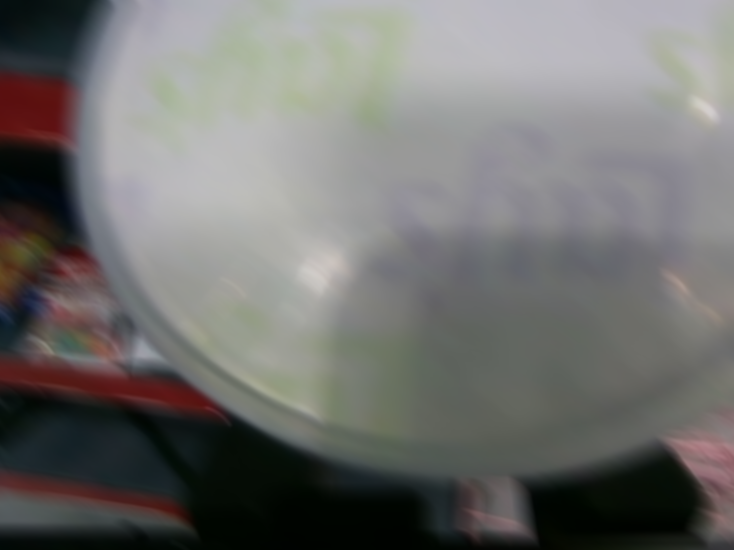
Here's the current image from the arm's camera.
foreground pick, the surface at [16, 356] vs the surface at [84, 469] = the surface at [16, 356]
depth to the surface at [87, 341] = 65.4 centimeters
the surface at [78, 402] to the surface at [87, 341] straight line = 46.8 centimeters
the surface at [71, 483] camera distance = 94.5 centimeters
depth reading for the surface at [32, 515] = 96.5 centimeters
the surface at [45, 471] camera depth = 95.2 centimeters
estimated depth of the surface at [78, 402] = 102.6 centimeters
